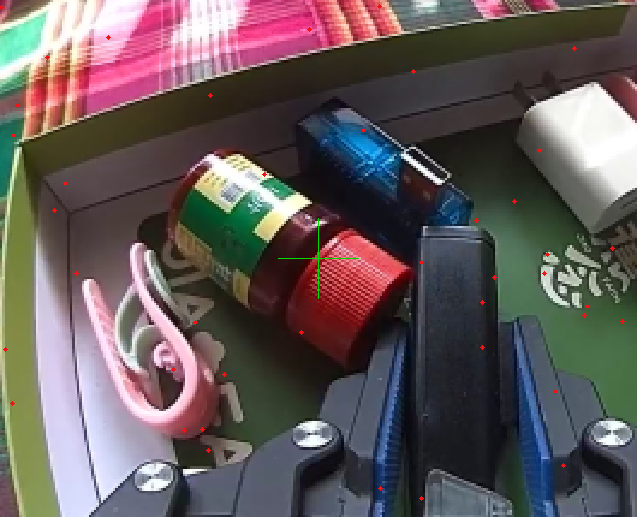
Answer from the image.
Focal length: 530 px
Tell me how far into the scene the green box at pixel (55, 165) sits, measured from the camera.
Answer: 14.3 centimetres
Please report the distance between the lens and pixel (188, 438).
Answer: 12.0 centimetres
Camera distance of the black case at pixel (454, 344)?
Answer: 10.3 centimetres
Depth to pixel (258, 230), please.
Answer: 11.5 centimetres
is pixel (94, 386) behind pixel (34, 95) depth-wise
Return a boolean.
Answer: false
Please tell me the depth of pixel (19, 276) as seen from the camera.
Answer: 11.9 centimetres
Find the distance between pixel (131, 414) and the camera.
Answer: 12.9 centimetres
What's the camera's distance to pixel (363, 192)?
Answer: 13.2 centimetres
